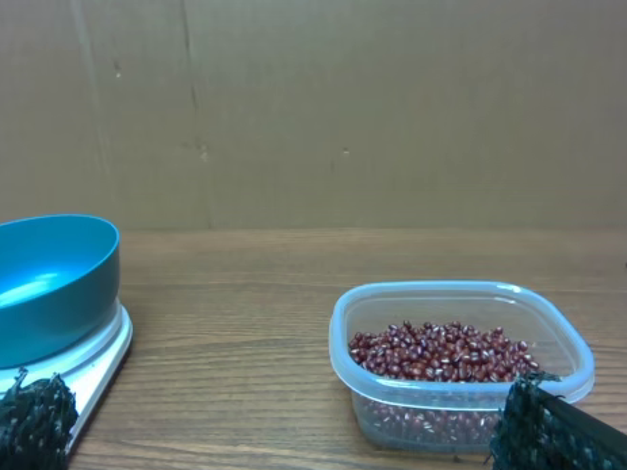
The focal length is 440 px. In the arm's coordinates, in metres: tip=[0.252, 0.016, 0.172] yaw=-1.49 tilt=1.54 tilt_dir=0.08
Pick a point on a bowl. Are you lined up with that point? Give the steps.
Bowl: at (14, 309)
Going straight down, the gripper lands: below the image
Offset right in the image ≈ -0.190 m
Offset up in the image ≈ 0.171 m
Image right, in the arm's axes = (cos(yaw), sin(yaw)) = (cos(-1.49), sin(-1.49)) = (0.081, -0.997)
Image up, in the arm's axes = (-sin(yaw), cos(yaw)) = (0.997, 0.081)
Move = offset right × image right + offset up × image up = -0.190 × (0.081, -0.997) + 0.171 × (0.997, 0.081) = (0.155, 0.203) m
Goal = tip + move = (0.252, 0.016) + (0.155, 0.203) = (0.407, 0.219) m
Distance to move = √(0.155² + 0.203²) = 0.255 m
Lined up (within 0.02 m)? 0.255 ≥ 0.02, so no
